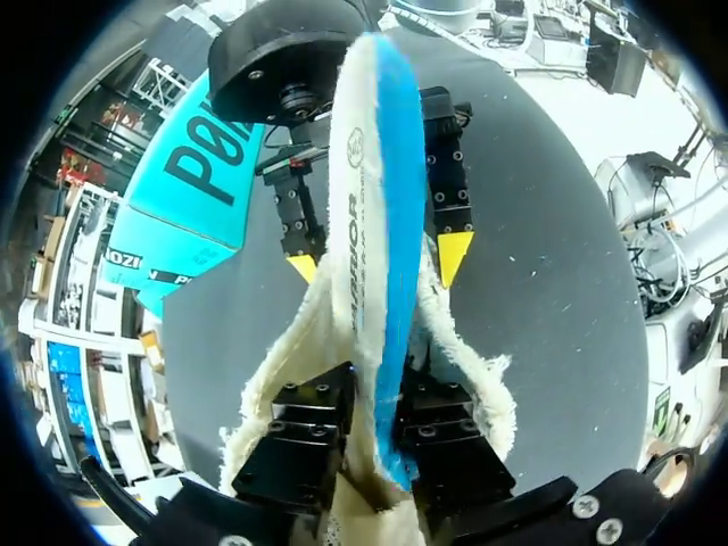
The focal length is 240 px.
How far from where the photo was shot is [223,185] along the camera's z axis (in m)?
0.236

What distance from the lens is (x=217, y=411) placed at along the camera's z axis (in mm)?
220

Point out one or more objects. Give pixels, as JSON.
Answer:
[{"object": "blue-backed insole", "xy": [381, 172]}]

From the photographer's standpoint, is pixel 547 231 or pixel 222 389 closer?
pixel 547 231

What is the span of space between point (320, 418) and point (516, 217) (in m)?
0.174

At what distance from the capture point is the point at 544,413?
0.114 m

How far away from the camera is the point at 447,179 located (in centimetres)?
11.2

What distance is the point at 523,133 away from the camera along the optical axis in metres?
0.156

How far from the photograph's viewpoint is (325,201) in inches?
8.37

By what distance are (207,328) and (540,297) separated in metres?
0.345

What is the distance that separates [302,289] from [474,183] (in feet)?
0.551

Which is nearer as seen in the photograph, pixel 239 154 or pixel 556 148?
pixel 556 148

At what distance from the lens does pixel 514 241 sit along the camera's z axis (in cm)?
14.7

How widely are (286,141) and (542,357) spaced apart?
35.3 centimetres

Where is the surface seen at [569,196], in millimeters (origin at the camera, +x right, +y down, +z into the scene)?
(158, -67, 134)

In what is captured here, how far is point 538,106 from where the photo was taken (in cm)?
15.3

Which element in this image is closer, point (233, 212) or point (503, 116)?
point (503, 116)

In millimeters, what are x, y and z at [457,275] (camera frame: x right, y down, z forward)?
(59, -3, 158)
